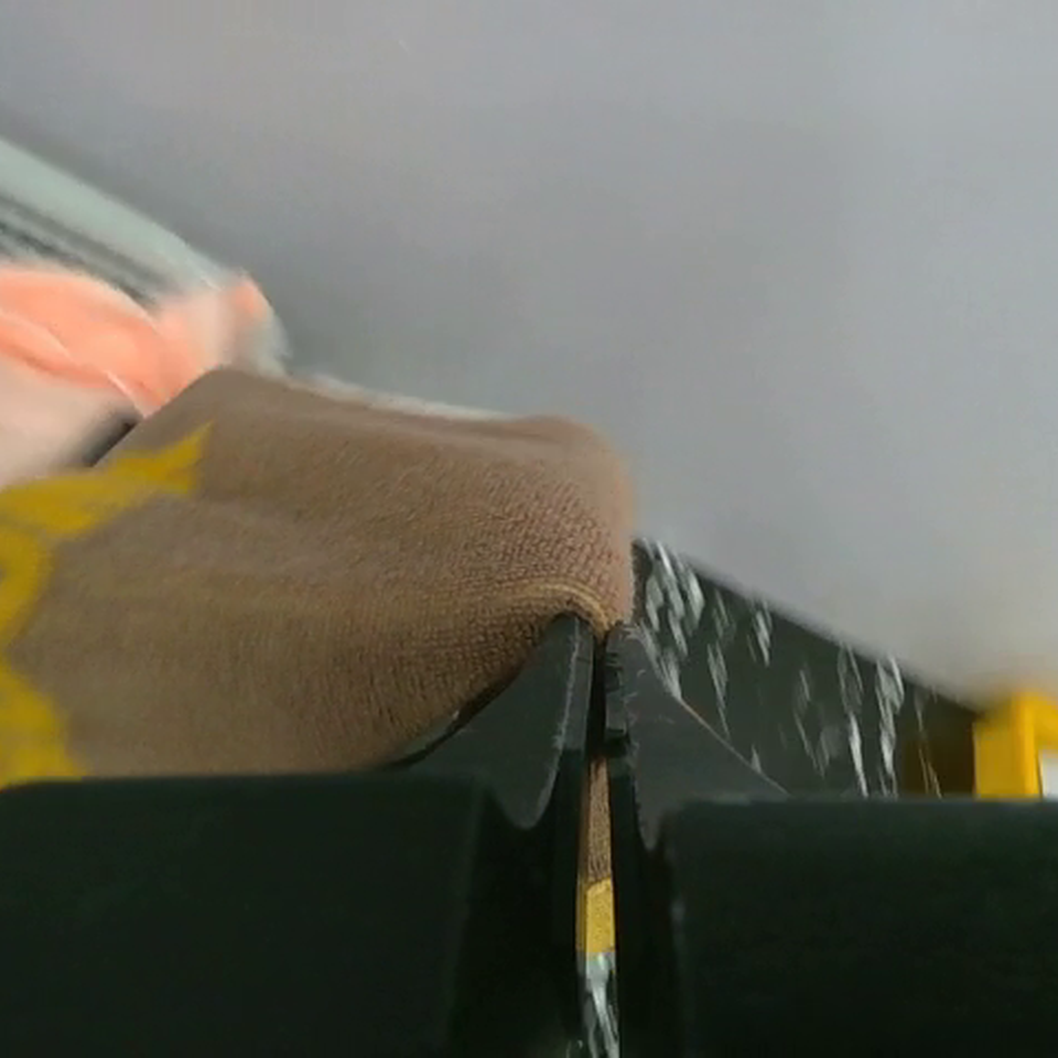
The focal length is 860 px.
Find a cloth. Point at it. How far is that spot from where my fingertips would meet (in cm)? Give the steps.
Where the fingertips would meet: pixel (602, 649), depth ≈ 14.9 cm
Cloth: pixel (25, 353), depth ≈ 34.4 cm
Ahead = object depth − fingertip depth = 34.4 − 14.9 = 19.5 cm
Right of the fingertips ≈ -23.6 cm
Down from the fingertips ≈ -9.3 cm
Total distance = √(ahead² + right² + down²) = √(19.5² + (-23.6)² + (-9.3)²) = 32.0 cm
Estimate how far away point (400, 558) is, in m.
0.147
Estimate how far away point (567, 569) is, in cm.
13.9
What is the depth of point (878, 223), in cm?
37.4
